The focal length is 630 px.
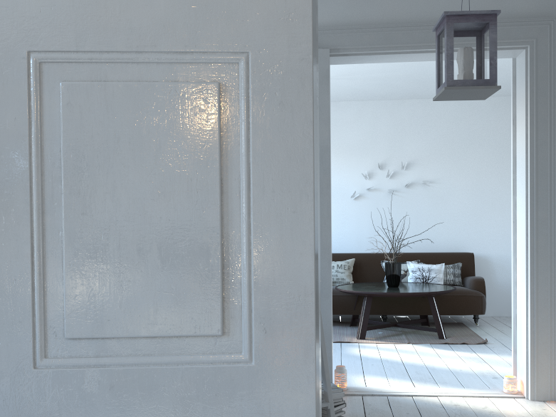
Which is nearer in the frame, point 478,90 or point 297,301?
point 297,301

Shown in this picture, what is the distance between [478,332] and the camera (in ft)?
22.4

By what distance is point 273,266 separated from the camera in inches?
48.2

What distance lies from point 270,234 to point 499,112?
24.8ft

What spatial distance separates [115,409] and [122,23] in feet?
2.43

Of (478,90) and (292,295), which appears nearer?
(292,295)

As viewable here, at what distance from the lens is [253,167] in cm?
123

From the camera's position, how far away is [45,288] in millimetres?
1205

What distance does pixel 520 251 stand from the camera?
4.32 m

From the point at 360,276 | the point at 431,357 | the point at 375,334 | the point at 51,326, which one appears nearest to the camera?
the point at 51,326

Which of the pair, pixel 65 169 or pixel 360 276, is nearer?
pixel 65 169

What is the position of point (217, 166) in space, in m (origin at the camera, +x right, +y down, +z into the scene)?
(-0.12, -0.08, 1.22)

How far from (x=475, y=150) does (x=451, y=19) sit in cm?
581

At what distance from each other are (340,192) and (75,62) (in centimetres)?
717

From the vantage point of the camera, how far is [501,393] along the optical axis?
13.9ft

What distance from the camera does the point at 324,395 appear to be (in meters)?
3.50

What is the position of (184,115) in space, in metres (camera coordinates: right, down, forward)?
(-0.18, -0.18, 1.22)

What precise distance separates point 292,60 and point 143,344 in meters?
0.62

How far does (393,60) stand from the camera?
447cm

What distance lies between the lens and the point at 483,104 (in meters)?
8.16

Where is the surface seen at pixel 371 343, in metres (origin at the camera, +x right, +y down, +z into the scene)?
(0.94, 1.35, 6.25)

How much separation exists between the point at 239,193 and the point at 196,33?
0.32 meters

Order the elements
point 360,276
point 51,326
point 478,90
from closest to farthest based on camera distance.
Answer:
point 51,326, point 478,90, point 360,276
